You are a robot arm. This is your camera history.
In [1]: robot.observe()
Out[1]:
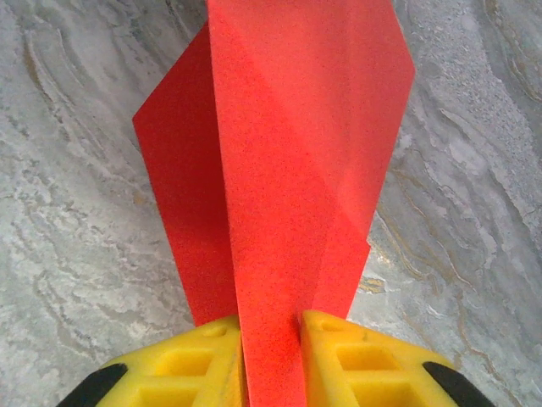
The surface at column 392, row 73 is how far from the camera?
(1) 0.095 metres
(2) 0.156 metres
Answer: 2
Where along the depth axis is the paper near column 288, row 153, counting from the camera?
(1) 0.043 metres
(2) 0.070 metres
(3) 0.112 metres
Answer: 3
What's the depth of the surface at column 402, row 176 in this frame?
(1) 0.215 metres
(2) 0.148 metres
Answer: 2
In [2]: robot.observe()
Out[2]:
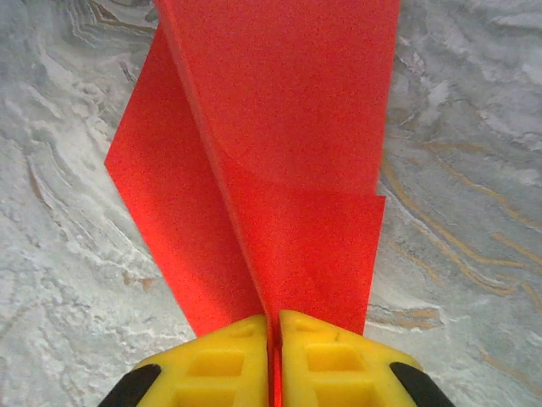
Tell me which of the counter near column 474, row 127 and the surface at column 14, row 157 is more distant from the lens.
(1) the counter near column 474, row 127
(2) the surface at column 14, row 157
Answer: 2
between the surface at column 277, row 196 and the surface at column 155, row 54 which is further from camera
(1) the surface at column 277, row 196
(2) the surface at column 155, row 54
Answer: 2
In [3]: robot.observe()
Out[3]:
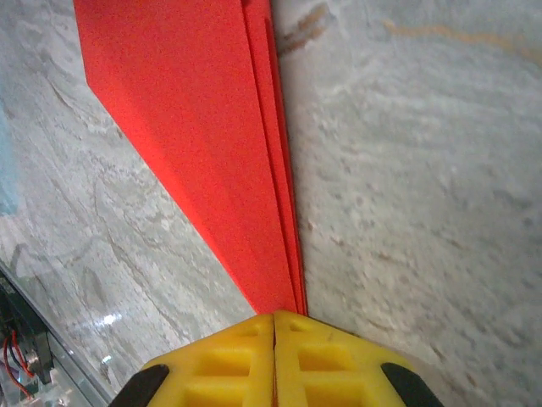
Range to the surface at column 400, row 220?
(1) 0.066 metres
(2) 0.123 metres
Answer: 1
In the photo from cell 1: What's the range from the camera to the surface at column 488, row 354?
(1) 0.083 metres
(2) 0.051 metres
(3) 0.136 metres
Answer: 3
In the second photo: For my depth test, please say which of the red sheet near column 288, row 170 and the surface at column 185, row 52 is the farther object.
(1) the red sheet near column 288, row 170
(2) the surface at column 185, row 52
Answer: 2
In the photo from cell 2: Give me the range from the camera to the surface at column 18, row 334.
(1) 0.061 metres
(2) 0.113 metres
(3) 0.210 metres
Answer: 2
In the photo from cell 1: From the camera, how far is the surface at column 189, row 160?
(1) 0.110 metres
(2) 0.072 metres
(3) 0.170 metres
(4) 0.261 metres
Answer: 1
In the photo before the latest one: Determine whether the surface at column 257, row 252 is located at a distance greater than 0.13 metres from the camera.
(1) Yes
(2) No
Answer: 2
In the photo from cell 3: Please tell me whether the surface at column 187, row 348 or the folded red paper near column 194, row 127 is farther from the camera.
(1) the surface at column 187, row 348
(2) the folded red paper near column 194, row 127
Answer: 2
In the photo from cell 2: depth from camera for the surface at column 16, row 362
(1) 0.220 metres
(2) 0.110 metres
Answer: 2
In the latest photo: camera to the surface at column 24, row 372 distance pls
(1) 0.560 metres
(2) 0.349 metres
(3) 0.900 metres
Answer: 2
